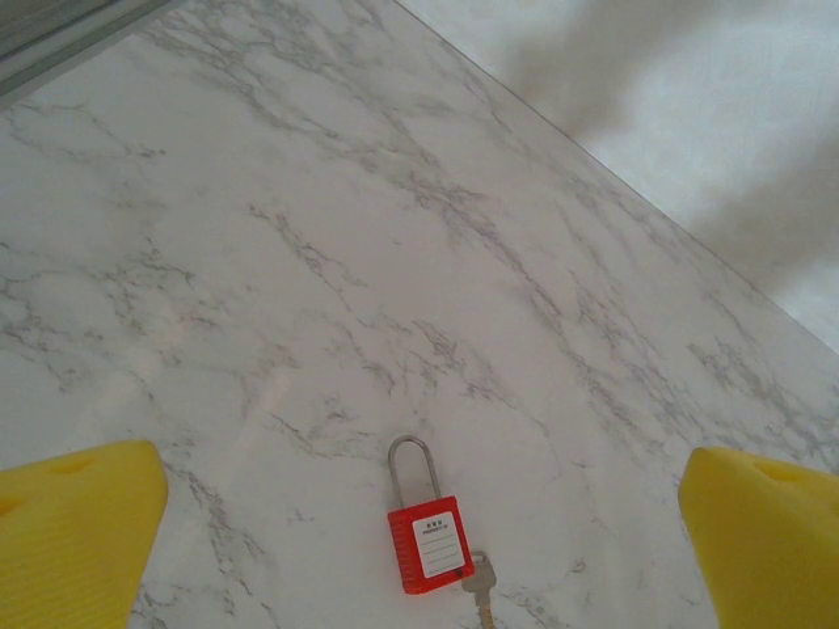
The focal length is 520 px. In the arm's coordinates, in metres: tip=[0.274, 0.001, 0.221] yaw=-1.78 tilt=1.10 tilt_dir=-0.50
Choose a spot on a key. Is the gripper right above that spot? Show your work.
Key: at (481, 582)
Where the gripper would land: (224, 546)
Gap right in the picture: about 0.154 m
Gap up in the picture: about -0.013 m
Picture right, in the arm's axes = (cos(yaw), sin(yaw)) = (cos(-1.78), sin(-1.78)) = (-0.208, -0.978)
Picture up, in the arm's axes = (-sin(yaw), cos(yaw)) = (0.978, -0.208)
Move = gap right * picture right + gap up * picture up = 0.154 * (-0.208, -0.978) + (-0.013) * (0.978, -0.208) = (-0.045, -0.148) m
Target = tip + move = (0.274, 0.001) + (-0.045, -0.148) = (0.229, -0.147) m
Distance to move = sqrt((-0.045)^2 + (-0.148)^2) = 0.155 m
Lined up (within 0.02 m)? 0.155 >= 0.02, so no
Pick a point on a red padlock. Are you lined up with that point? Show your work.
Red padlock: at (429, 543)
Where the gripper would land: (224, 546)
Gap right in the picture: about 0.107 m
Gap up in the picture: about 0.005 m
Picture right, in the arm's axes = (cos(yaw), sin(yaw)) = (cos(-1.78), sin(-1.78)) = (-0.208, -0.978)
Picture up, in the arm's axes = (-sin(yaw), cos(yaw)) = (0.978, -0.208)
Move = gap right * picture right + gap up * picture up = 0.107 * (-0.208, -0.978) + 0.005 * (0.978, -0.208) = (-0.017, -0.106) m
Target = tip + move = (0.274, 0.001) + (-0.017, -0.106) = (0.257, -0.105) m
Distance to move = sqrt((-0.017)^2 + (-0.106)^2) = 0.107 m
Lined up (within 0.02 m)? 0.107 >= 0.02, so no
